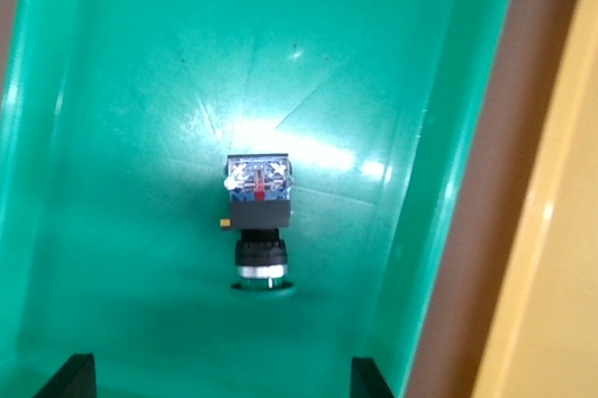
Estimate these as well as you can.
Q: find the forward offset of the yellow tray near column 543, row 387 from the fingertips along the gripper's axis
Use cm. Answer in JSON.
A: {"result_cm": 9.8}
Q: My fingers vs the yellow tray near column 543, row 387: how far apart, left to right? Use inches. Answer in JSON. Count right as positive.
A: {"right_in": 7.6}
